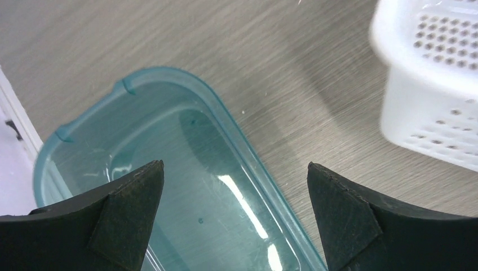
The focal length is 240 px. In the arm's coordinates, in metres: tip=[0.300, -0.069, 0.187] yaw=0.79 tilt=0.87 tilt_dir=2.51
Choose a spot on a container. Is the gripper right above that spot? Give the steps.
Container: pixel (228, 228)
Where the gripper would land: (259, 148)
Gap right in the picture: about -0.042 m
Gap up in the picture: about -0.109 m
Picture right, in the arm's axes = (cos(yaw), sin(yaw)) = (cos(0.79), sin(0.79)) = (0.704, 0.710)
Picture up, in the arm's axes = (-sin(yaw), cos(yaw)) = (-0.710, 0.704)
Move = gap right * picture right + gap up * picture up = -0.042 * (0.704, 0.710) + (-0.109) * (-0.710, 0.704) = (0.048, -0.107) m
Target = tip + move = (0.300, -0.069) + (0.048, -0.107) = (0.348, -0.176) m
Distance to move = sqrt(0.048^2 + (-0.107)^2) = 0.117 m
Lined up (within 0.02 m)? 0.117 >= 0.02, so no
